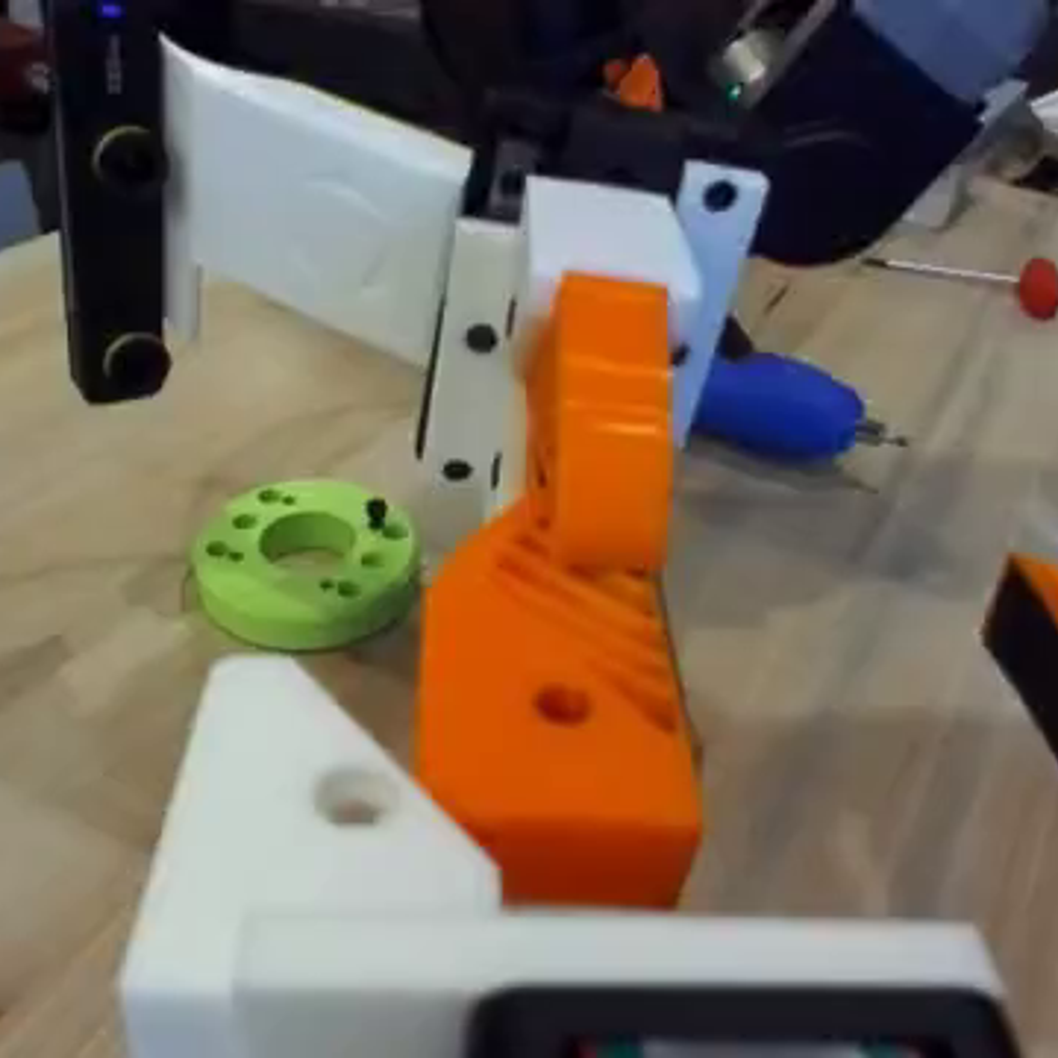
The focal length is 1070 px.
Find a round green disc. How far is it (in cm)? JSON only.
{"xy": [307, 559], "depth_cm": 44.3}
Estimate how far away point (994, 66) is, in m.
0.294
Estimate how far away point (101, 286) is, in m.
0.308
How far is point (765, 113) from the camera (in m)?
0.314
